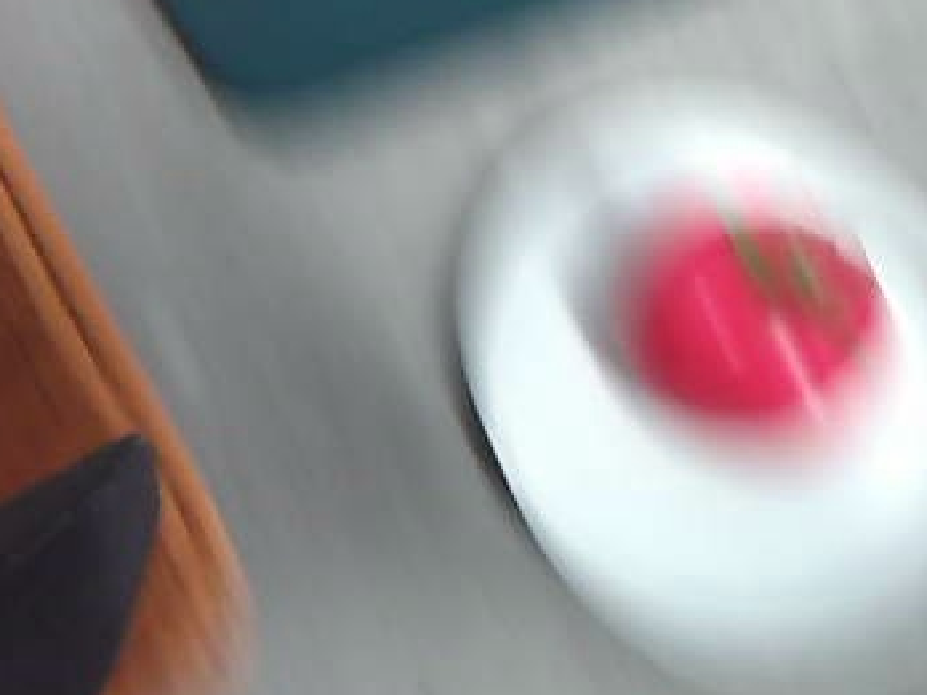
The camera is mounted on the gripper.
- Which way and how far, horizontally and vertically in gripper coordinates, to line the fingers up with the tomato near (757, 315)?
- It's 0.043 m right and 0.093 m down in the gripper's frame.
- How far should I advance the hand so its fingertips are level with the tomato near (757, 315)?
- Something like 0.214 m.
